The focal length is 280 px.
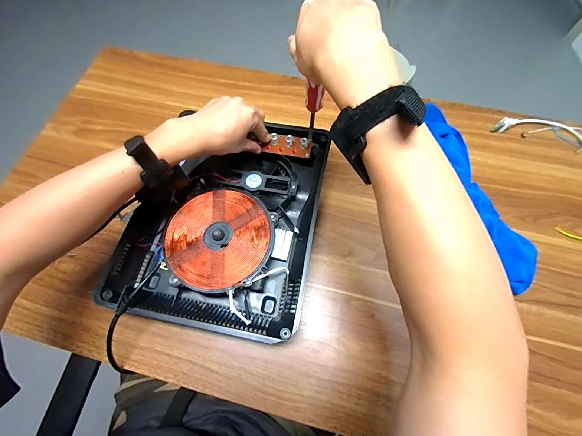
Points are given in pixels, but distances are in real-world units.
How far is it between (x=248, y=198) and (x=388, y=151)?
267 millimetres

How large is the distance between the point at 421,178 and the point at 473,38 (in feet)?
8.64

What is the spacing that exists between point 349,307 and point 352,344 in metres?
0.05

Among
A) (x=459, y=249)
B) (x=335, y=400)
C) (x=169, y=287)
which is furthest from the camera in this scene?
(x=169, y=287)

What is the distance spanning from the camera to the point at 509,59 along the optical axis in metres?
2.06

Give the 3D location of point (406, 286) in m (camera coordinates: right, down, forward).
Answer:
(0.085, 0.050, 0.203)

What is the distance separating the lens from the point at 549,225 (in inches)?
17.80

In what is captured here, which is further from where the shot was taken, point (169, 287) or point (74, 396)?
point (74, 396)

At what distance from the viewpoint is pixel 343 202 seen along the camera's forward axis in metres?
0.47

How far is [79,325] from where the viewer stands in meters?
0.41

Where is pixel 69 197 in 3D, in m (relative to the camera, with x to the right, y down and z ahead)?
(-0.233, -0.022, 0.291)

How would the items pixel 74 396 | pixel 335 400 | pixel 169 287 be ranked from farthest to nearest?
1. pixel 74 396
2. pixel 169 287
3. pixel 335 400

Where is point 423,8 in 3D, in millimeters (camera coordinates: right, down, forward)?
(976, -1541, 2031)

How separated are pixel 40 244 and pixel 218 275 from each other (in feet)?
0.63

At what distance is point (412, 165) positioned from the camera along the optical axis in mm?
188

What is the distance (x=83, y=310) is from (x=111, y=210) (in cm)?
19.8

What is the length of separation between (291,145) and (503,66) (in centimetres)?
250.8

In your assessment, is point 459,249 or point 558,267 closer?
point 459,249

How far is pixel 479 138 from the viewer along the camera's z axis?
0.52m

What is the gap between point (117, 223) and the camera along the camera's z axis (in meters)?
0.48

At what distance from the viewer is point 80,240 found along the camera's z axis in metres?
0.32

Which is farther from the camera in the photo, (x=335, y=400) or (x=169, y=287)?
(x=169, y=287)

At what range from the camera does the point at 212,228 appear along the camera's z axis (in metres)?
0.41
